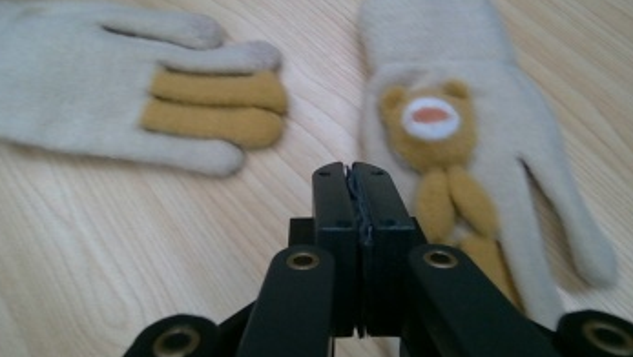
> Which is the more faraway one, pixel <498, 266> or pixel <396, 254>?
pixel <498, 266>
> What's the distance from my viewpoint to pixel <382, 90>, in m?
0.189
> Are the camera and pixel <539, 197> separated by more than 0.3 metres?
no
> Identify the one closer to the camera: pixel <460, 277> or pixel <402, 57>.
pixel <460, 277>
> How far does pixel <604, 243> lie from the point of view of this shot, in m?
0.168
